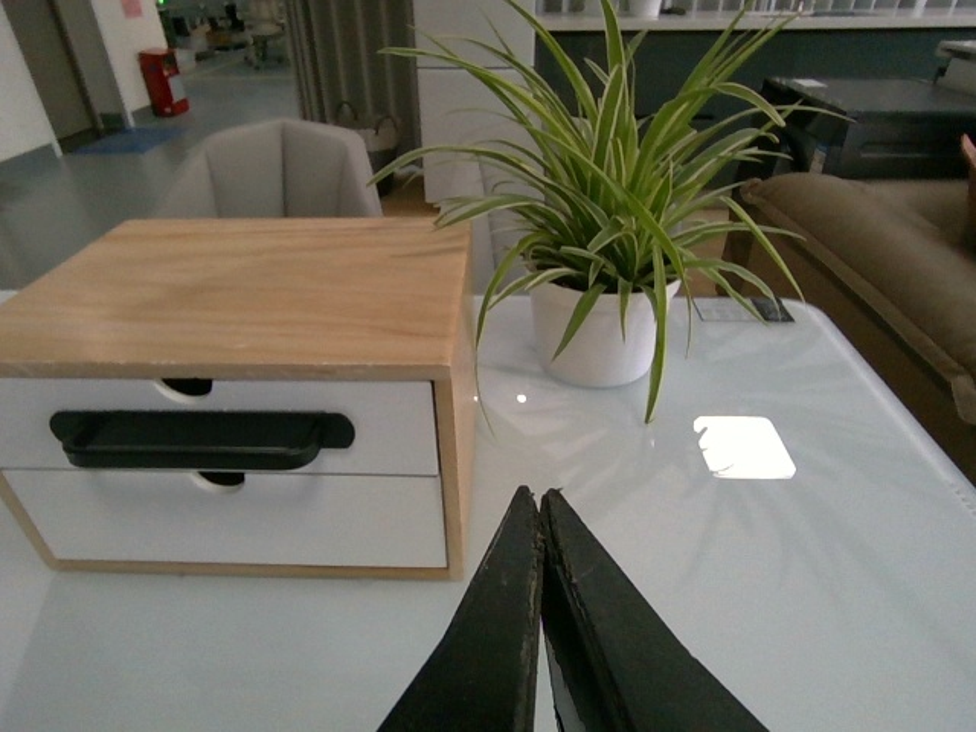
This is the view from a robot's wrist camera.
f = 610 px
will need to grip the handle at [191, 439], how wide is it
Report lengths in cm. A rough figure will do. 4cm, roughly.
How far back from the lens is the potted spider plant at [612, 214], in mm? That's 613mm.
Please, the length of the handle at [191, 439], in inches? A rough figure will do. That's around 7in.
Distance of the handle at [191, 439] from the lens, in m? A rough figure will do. Its depth is about 0.39m.
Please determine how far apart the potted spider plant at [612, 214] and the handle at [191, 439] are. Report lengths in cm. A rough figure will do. I get 44cm.
